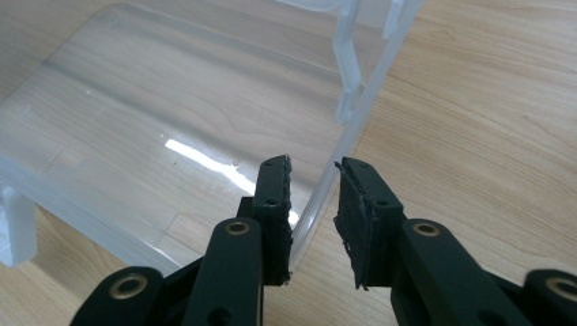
What is the distance between the camera and pixel (559, 147)? Answer in cm. Round it. Tell me briefly.
Answer:
It's roughly 20 cm from the lens.
What is the distance between the camera and pixel (61, 190)? Answer in cm. Round it. Tell me briefly.
Answer:
It's roughly 23 cm from the lens.
What is the distance between the camera and pixel (309, 270)? Answer in cm. Round it. Tell me briefly.
Answer:
It's roughly 19 cm from the lens.
What is the distance between the camera and pixel (562, 230)? Answer in cm. Round it. Tell me briefly.
Answer:
It's roughly 18 cm from the lens.
